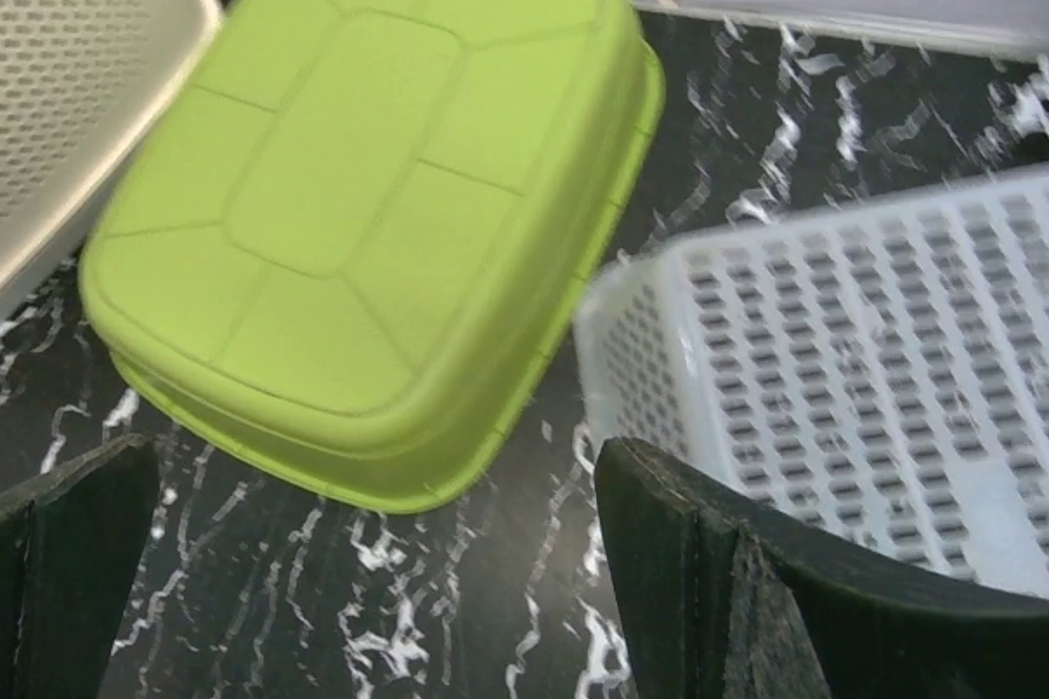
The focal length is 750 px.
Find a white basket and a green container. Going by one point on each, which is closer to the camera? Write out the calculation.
White basket: at (876, 356), depth ≈ 29.8 cm
Green container: at (345, 248), depth ≈ 39.0 cm
Comparison: 29.8 < 39.0
Answer: white basket
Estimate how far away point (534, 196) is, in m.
0.377
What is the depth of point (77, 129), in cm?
47.9
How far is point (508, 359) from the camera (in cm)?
39.6
